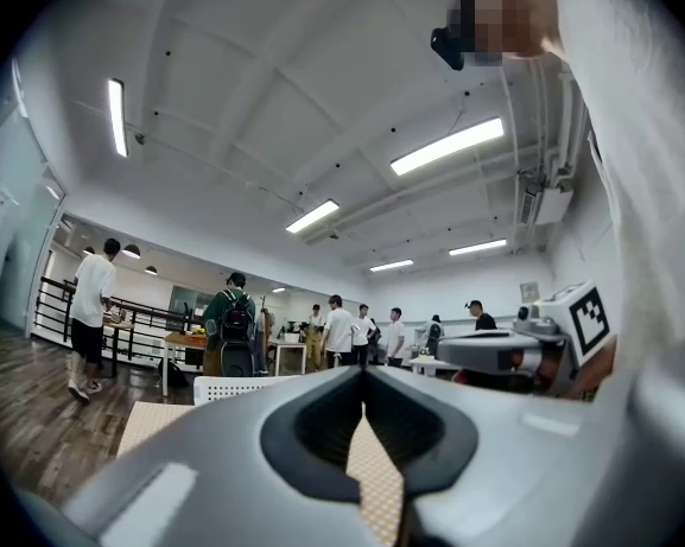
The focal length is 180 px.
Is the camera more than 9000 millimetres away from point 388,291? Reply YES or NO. NO
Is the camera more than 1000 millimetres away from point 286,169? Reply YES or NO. YES
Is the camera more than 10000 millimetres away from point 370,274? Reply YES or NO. NO
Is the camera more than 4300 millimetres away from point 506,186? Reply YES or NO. NO
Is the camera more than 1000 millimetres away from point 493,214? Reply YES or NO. YES
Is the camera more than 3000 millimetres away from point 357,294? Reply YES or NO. YES
